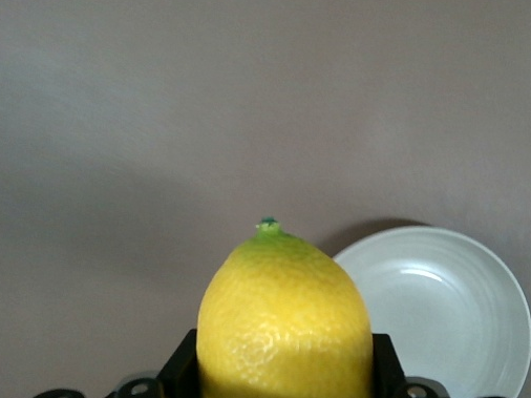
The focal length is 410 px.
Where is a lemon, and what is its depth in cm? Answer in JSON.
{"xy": [284, 337], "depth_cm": 12.3}
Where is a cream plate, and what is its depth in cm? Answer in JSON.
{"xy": [450, 306], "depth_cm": 33.2}
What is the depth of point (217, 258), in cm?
31.8
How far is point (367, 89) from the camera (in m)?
0.315
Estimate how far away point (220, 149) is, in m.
0.309
